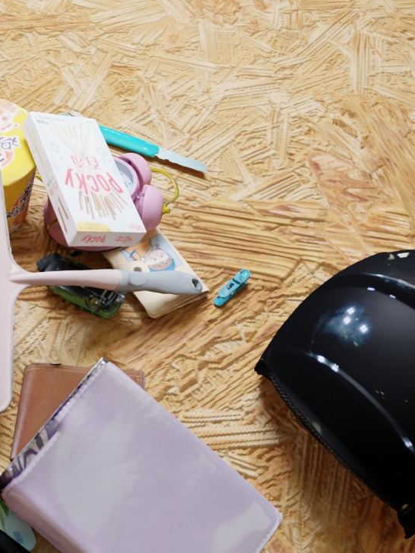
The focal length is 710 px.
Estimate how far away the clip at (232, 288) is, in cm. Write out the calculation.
Opposite edges: (214, 304), (249, 271)
Actual size across the line of sight ≈ 5.5 cm
Size in pixels = sqrt((249 - 214)^2 + (304 - 271)^2) = 48 px
Depth = focal length * actual size / size in pixels = 710 * 5.5 / 48 = 81.4 cm
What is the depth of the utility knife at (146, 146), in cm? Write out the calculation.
Opposite edges: (101, 133), (206, 168)
Actual size across the line of sight ≈ 14.2 cm
Size in pixels = sqrt((206 - 101)^2 + (168 - 133)^2) = 111 px
Depth = focal length * actual size / size in pixels = 710 * 14.2 / 111 = 90.8 cm
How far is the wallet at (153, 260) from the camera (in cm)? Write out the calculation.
Opposite edges: (103, 253), (209, 290)
Actual size across the line of sight ≈ 12.5 cm
Size in pixels = sqrt((209 - 103)^2 + (290 - 253)^2) = 112 px
Depth = focal length * actual size / size in pixels = 710 * 12.5 / 112 = 79.2 cm
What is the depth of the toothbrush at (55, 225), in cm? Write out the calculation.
Opposite edges: (44, 207), (150, 236)
Actual size across the line of sight ≈ 12.7 cm
Size in pixels = sqrt((150 - 44)^2 + (236 - 207)^2) = 110 px
Depth = focal length * actual size / size in pixels = 710 * 12.7 / 110 = 82.0 cm
